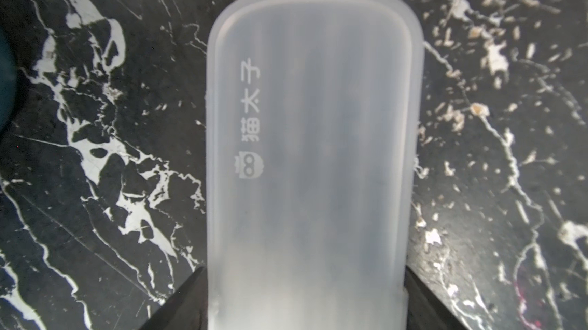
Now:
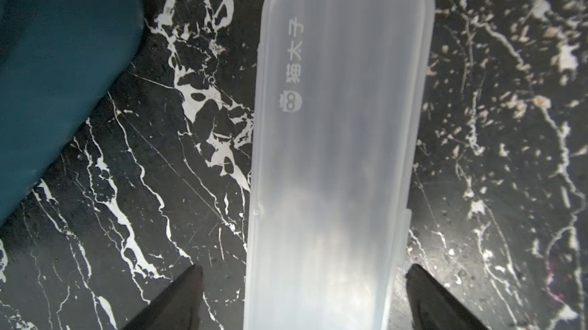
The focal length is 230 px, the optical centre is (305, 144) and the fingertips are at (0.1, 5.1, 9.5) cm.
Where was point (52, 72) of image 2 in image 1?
out of view
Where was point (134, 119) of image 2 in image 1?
[25, 189]
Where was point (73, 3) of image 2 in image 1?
out of view
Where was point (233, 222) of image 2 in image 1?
[162, 296]
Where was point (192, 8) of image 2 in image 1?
[76, 48]
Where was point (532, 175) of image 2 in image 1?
[484, 193]
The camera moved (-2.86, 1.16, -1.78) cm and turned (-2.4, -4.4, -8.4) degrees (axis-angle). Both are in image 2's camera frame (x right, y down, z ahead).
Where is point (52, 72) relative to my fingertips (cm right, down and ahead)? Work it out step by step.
Match in image 1: out of view, so can't triangulate
Depth by eye ~ 10.4 cm
Right of the camera ~ -11.5 cm
Down from the camera ~ -3.1 cm
From the fingertips = (right, down, depth) - fingertips = (-11.5, -3.1, 10.4) - (0.1, 5.1, 9.5) = (-11.6, -8.2, 0.9) cm
Is that point where the fingertips would close? no
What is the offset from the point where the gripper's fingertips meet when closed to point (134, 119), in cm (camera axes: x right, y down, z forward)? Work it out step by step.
Match in image 1: (25, 189)
Lens distortion: small
Corrected for the turn = (25, 189) rotated by (2.4, 4.4, 8.4) degrees = (63, 139)
Disparity in x = 63 - 134 = -71 px
Pixels from centre = 63 - 305 = -242 px
Depth = (focal length * move right - pixels from centre * move ahead) / disparity = (230 * (-2.86) - (-242) * (-1.78)) / (-71) = (-657.8 - 430.76) / (-71) = -1088.56 / (-71) = 15.3 cm
Right of the camera = (x - centre x) * depth / focal length = (134 - 305) * 15.3 / 230 = -11.4 cm
Down from the camera = (y - centre y) * depth / focal length = (119 - 144) * 15.3 / 230 = -1.7 cm
From the fingertips = (right, down, depth) - fingertips = (-11.4, -1.7, 15.3) - (0.1, 5.1, 9.5) = (-11.5, -6.8, 5.8) cm
Is that point where the fingertips would close? no
